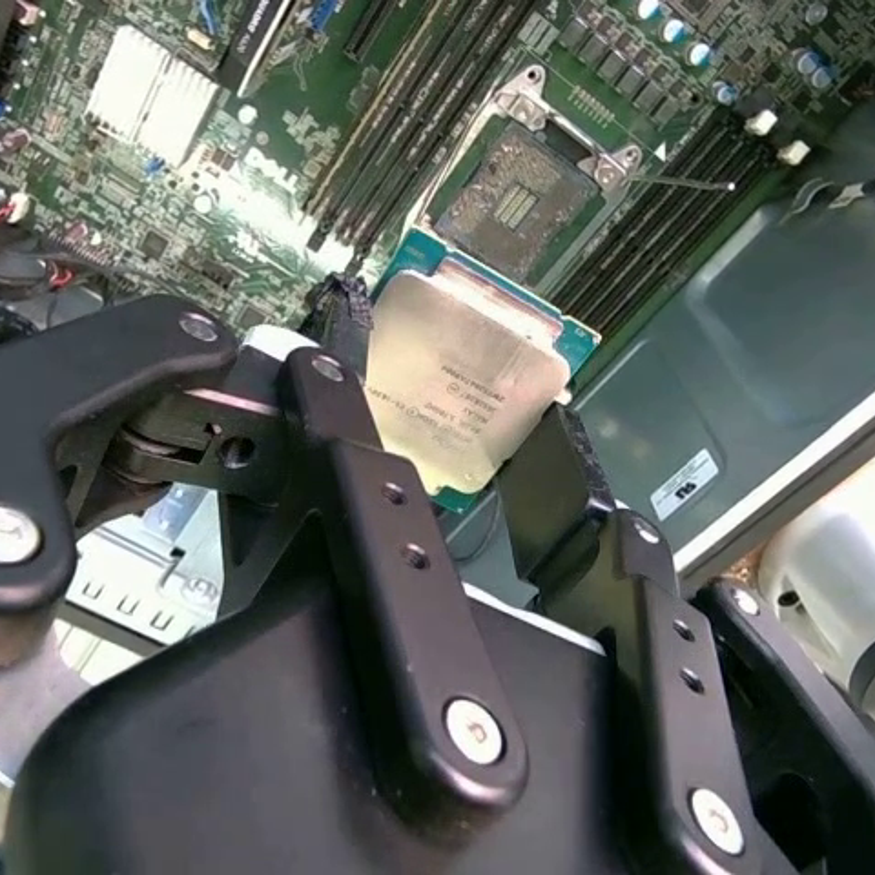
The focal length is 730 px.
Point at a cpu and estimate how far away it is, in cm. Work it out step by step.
Pixel: (460, 387)
Endpoints: (373, 329), (533, 427)
Apparent size = √((533 - 373)² + (427 - 329)²) = 188 px
Physical size ≈ 4.1 cm
Distance = focal length × physical size / apparent size = 730 × 4.1 / 188 = 15.9 cm
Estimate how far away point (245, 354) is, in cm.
11.7
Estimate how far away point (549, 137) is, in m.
0.315
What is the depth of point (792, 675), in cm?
10.2
